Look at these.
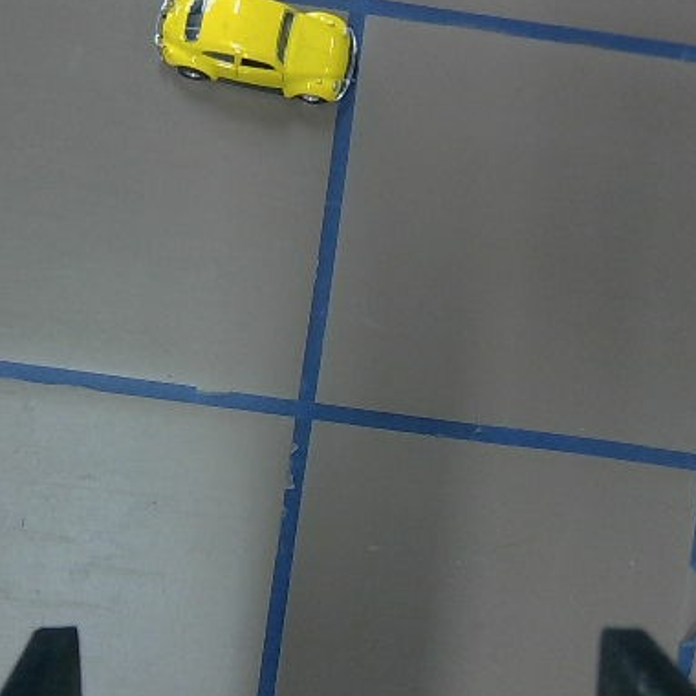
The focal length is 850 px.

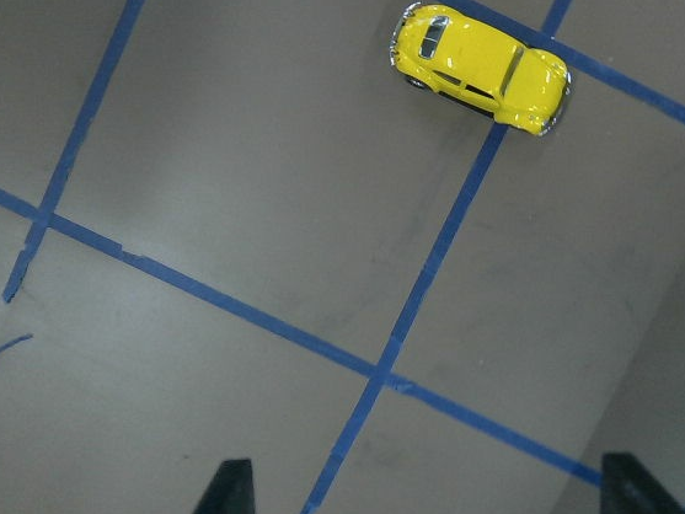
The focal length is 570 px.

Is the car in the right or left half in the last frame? right
